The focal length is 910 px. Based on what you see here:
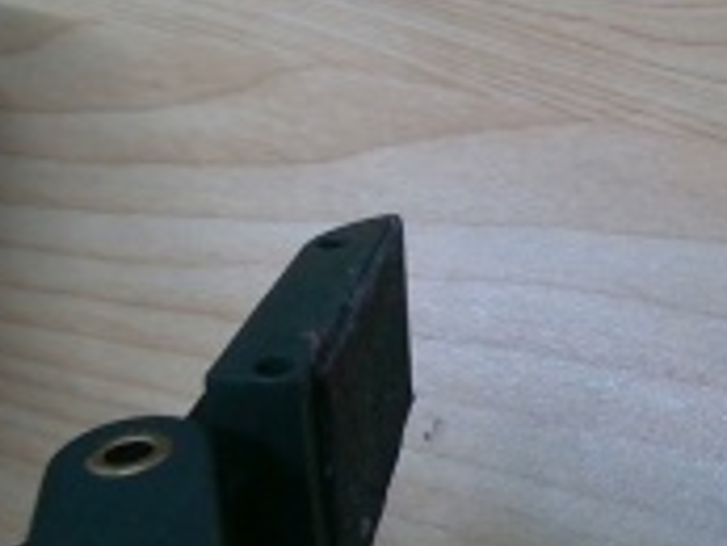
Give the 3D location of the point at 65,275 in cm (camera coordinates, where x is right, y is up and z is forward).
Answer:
(-4.8, 0.0, 16.3)

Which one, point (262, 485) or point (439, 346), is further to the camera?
point (439, 346)

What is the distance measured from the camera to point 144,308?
154 millimetres

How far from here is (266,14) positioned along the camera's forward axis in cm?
18.7

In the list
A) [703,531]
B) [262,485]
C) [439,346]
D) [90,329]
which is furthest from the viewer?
[90,329]

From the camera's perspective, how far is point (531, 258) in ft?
0.45

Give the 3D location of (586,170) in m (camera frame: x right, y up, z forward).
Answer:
(0.036, 0.017, 0.143)

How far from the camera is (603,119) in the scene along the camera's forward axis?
0.15m

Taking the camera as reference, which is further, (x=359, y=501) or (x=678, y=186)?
(x=678, y=186)

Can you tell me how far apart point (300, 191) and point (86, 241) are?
0.04 metres

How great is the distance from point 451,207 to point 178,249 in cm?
4.6

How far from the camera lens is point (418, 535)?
0.12m

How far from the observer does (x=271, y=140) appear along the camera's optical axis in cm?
16.7

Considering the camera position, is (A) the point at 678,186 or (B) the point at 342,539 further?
(A) the point at 678,186

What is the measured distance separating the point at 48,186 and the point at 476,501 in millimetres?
100

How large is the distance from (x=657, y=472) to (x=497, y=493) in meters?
0.02

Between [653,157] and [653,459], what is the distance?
0.169ft

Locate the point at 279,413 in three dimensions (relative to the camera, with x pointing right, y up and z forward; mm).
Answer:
(-6, -10, 68)

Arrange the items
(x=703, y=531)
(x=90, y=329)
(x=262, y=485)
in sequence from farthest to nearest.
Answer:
1. (x=90, y=329)
2. (x=703, y=531)
3. (x=262, y=485)

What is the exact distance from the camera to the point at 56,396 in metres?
0.15

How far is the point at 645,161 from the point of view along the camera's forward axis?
0.462 ft

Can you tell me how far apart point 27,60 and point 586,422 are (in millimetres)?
139

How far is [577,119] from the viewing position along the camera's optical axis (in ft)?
0.49
